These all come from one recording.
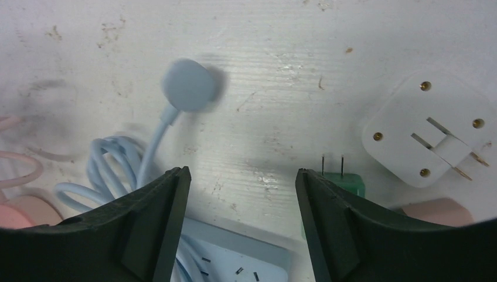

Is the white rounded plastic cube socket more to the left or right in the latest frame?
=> Right
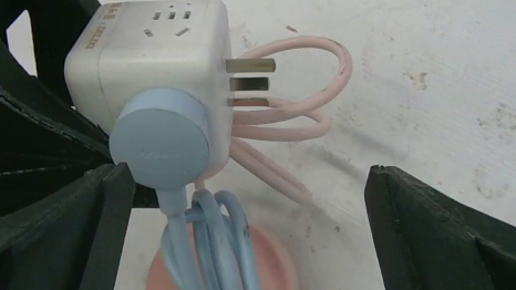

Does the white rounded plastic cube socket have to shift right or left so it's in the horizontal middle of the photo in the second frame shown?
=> Right
